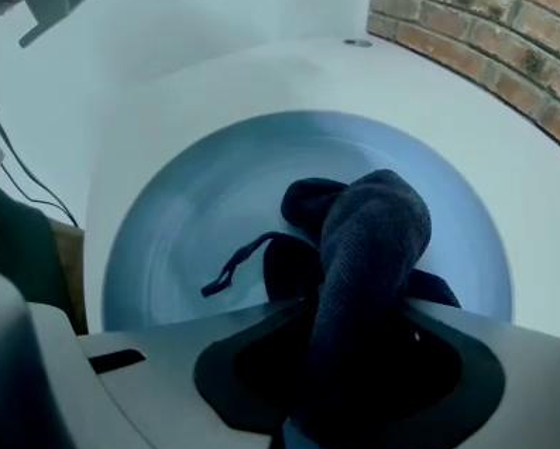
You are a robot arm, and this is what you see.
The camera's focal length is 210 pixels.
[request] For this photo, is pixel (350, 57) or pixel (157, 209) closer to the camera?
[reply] Pixel (157, 209).
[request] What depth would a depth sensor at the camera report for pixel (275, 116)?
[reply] Around 19.1 centimetres.
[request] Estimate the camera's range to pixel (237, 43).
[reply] Around 39.2 centimetres.
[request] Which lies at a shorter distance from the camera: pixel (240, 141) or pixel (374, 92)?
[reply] Pixel (240, 141).
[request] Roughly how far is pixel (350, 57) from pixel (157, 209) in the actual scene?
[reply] Around 40.5 centimetres.
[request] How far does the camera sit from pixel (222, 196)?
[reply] Around 18.6 centimetres.
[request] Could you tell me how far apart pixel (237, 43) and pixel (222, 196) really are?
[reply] Around 42.7 centimetres.
